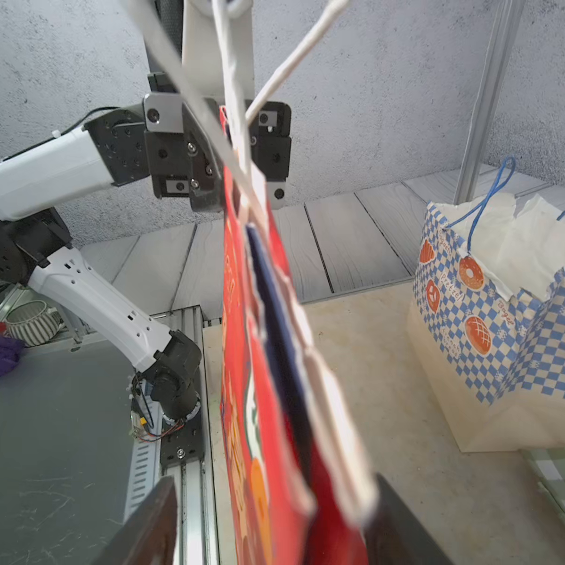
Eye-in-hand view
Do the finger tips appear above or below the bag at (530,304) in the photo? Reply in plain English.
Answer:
The finger tips appear below the bag at (530,304) in the photo.
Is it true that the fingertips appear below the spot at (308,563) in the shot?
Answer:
No.
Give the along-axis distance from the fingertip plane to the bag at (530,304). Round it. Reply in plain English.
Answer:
Moving straight along its axis, the tool tip reaches the level of the bag at (530,304) after 23 cm.
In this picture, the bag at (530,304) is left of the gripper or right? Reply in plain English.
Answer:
The side of the gripper that the bag at (530,304) is on is the right.
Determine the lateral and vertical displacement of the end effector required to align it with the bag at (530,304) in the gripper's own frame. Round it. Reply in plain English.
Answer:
Aligning the claw with the bag at (530,304) in the end effector's frame takes 27 cm to the right and 6 cm down.
